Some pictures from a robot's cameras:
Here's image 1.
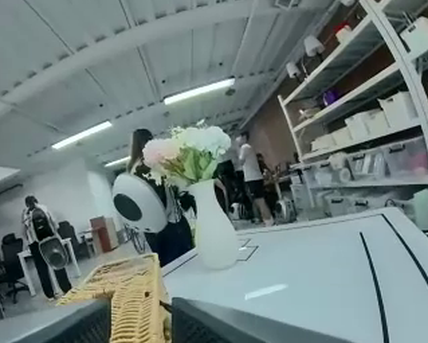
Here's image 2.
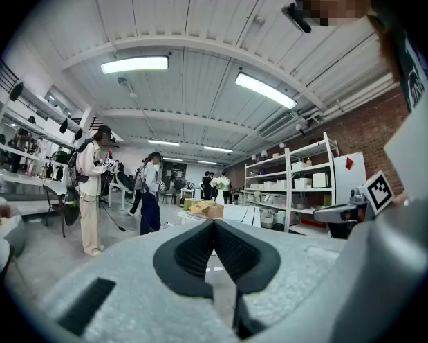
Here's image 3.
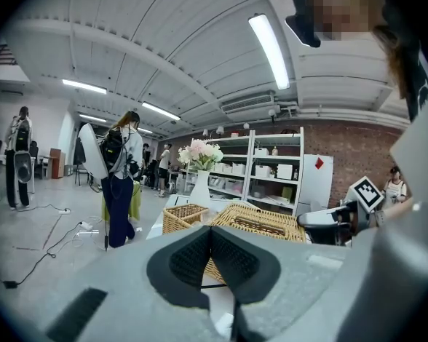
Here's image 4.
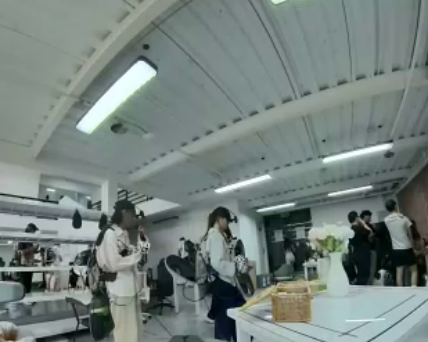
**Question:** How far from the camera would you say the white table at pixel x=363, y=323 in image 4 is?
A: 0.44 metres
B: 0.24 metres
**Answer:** A

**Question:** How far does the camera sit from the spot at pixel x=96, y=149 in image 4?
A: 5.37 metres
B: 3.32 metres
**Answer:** B

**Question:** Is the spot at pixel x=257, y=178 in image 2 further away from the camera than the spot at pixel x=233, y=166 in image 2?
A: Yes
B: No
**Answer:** B

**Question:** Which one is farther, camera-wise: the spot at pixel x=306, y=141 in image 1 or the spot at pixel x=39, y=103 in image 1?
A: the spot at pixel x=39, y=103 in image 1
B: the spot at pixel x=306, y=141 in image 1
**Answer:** B

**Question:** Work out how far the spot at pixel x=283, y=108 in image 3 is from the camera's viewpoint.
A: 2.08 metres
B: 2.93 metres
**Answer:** A

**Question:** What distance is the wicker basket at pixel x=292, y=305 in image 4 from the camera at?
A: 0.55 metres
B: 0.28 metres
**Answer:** A

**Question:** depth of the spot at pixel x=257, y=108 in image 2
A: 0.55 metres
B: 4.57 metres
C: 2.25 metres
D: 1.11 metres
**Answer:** C

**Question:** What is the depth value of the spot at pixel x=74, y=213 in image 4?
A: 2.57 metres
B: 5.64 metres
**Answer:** A

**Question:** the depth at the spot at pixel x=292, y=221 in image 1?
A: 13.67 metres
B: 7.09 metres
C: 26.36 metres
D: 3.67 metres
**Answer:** D

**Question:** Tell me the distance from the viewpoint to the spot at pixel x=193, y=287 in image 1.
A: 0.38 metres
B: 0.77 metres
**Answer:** A

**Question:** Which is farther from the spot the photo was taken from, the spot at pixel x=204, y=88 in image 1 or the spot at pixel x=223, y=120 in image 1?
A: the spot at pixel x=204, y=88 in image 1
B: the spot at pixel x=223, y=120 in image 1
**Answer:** B

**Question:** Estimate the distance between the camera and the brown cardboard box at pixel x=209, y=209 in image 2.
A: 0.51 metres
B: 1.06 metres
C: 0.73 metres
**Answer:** C

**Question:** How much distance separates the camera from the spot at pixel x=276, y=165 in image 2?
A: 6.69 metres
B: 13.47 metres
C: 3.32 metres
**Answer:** C

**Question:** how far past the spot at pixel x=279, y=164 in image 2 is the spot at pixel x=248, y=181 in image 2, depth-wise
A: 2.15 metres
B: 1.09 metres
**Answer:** B

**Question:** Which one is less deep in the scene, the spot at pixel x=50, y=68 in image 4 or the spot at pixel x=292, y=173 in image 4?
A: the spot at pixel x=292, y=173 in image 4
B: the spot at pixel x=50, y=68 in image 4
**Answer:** B

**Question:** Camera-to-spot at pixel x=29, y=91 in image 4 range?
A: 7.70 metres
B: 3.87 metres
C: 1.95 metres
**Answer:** C

